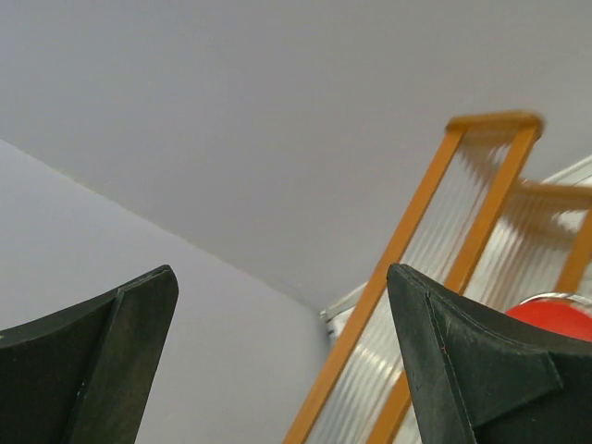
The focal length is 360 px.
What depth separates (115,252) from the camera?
0.530 metres

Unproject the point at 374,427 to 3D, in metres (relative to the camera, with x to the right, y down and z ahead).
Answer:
(0.067, 0.180, 0.323)

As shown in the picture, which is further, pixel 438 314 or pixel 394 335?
pixel 394 335

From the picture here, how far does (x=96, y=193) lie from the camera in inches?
22.17

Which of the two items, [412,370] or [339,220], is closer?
[412,370]

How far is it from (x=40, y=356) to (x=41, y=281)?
0.444 m

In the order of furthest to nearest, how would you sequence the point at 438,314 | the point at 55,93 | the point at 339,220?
the point at 339,220 > the point at 55,93 > the point at 438,314

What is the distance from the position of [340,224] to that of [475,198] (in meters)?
0.321

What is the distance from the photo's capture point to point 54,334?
7.8cm

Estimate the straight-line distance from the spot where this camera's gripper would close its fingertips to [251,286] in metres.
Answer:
0.598

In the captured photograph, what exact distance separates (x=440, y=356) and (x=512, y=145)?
14.08 inches

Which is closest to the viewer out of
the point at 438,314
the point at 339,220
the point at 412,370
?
the point at 438,314

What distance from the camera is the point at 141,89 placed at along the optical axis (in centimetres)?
47.4

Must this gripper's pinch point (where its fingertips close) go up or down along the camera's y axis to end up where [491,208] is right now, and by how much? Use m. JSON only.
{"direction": "up", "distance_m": 0.037}

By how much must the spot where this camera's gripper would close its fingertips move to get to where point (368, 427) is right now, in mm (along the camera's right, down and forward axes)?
(71, 166, 181)

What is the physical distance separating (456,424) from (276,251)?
63.1 cm

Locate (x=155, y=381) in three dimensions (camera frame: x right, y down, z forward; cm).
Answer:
(-18.6, 20.0, 46.5)

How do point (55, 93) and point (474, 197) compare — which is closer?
point (474, 197)

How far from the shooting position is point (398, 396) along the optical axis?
323 millimetres

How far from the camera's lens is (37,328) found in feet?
0.268

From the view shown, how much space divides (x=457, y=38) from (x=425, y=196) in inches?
8.93

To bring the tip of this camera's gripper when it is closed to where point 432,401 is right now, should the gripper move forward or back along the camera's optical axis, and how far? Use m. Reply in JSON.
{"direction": "back", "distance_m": 0.046}

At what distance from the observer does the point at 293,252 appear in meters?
0.722

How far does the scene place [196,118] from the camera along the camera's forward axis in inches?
20.09

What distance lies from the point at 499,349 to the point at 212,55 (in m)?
0.479

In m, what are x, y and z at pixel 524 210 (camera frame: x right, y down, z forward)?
(0.321, -0.023, 0.511)

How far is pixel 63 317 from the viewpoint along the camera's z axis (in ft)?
0.294
